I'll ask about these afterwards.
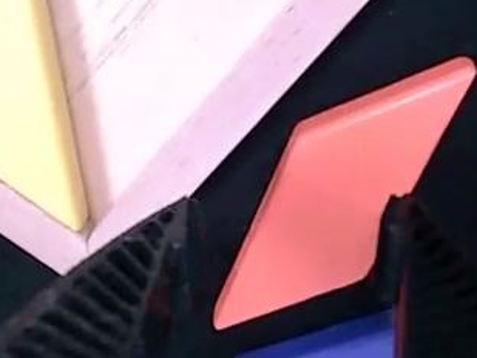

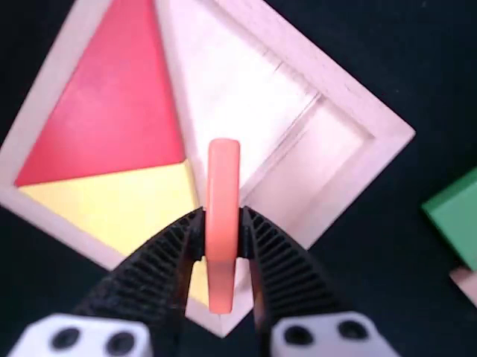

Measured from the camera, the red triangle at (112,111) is 127 millimeters away.
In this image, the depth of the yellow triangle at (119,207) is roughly 141 millimeters.
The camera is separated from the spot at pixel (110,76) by 123 millimeters.
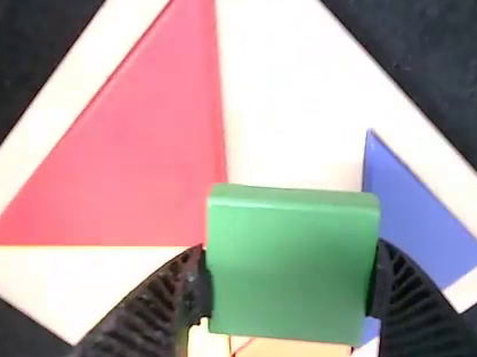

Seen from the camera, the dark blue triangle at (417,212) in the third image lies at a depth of 135 millimeters.
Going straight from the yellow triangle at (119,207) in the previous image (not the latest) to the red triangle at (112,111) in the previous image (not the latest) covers 40 millimeters.
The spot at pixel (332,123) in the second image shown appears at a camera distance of 134 millimeters.
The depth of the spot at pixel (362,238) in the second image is 150 millimeters.
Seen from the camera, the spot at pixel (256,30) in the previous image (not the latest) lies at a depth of 120 millimeters.
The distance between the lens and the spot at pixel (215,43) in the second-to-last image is 124 millimeters.
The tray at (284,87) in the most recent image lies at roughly 128 millimeters from the camera.
